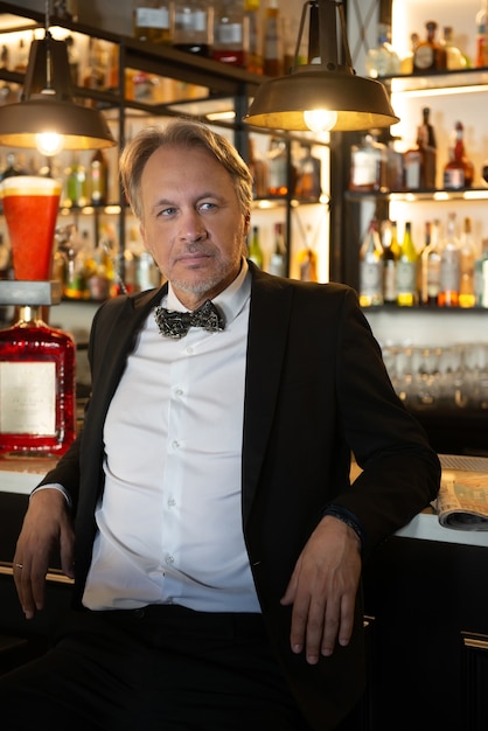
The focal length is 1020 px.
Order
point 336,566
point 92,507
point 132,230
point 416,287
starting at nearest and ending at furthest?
point 336,566 → point 92,507 → point 416,287 → point 132,230

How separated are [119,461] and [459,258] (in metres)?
3.00

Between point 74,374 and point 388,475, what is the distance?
887 millimetres

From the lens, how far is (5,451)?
223 centimetres

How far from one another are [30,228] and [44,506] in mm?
724

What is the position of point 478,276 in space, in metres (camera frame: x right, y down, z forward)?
(1.01, -0.38, 4.39)

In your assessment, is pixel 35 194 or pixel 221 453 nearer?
pixel 221 453

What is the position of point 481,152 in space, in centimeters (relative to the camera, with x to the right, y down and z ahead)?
(106, -95, 458)

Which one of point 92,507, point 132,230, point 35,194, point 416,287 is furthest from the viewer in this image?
point 132,230

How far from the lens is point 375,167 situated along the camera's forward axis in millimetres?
4566

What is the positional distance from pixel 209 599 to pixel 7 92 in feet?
13.5

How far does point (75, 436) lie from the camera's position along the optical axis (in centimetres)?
225

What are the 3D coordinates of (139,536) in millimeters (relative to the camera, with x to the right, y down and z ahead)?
(-177, 290, 1731)

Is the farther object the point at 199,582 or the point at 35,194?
the point at 35,194

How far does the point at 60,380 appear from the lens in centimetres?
221

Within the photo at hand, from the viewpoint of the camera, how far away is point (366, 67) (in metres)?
4.68

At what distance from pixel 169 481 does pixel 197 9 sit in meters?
3.55

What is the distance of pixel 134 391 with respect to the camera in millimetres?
1850

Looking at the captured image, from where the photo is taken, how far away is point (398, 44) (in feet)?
15.5

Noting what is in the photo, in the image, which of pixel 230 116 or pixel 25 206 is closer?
pixel 25 206

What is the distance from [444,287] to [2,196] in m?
2.59

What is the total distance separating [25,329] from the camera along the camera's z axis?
2.22 meters

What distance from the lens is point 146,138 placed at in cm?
191
